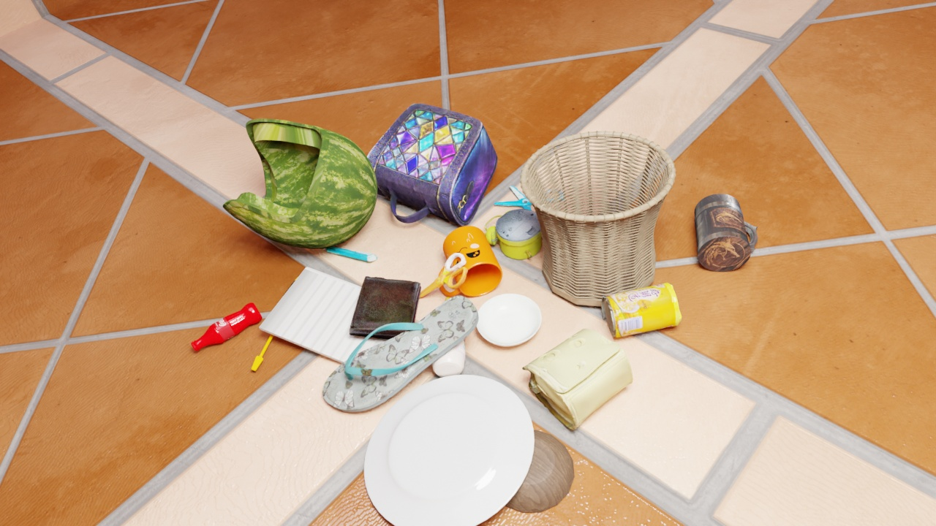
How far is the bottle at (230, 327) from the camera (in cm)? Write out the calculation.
Edges: (192, 348), (259, 310)
True size: about 13.0 cm
Apparent size = sqrt((259 - 192)^2 + (348 - 310)^2) = 77 px
Focal length: about 670 px
Distance from the camera = focal length * true size / apparent size = 670 * 13.0 / 77 = 113.1 cm
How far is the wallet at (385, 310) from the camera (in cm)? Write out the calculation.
Edges: (355, 308), (417, 307)
True size: about 10.1 cm
Apparent size = sqrt((417 - 355)^2 + (308 - 307)^2) = 62 px
Distance from the camera = focal length * true size / apparent size = 670 * 10.1 / 62 = 109.1 cm
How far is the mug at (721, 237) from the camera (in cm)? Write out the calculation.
Edges: (725, 193), (725, 271)
True size: about 12.8 cm
Apparent size = 271 - 193 = 78 px
Distance from the camera = focal length * true size / apparent size = 670 * 12.8 / 78 = 109.9 cm
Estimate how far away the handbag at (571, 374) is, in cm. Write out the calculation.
Edges: (544, 405), (617, 344)
True size: about 13.5 cm
Apparent size = sqrt((617 - 544)^2 + (405 - 344)^2) = 95 px
Distance from the camera = focal length * true size / apparent size = 670 * 13.5 / 95 = 95.2 cm
